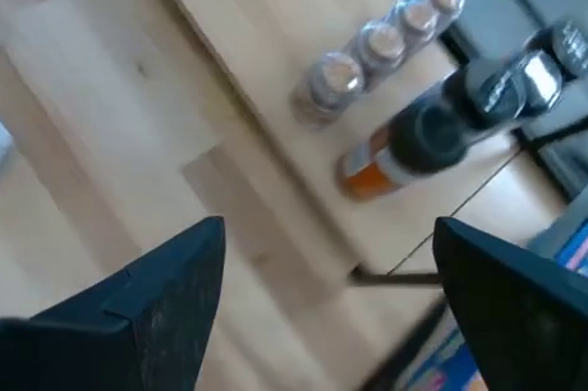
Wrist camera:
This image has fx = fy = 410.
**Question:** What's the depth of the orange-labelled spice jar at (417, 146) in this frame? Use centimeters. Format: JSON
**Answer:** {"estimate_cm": 23.0}

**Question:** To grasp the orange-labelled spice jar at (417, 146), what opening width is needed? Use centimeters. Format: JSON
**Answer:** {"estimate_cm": 3.8}

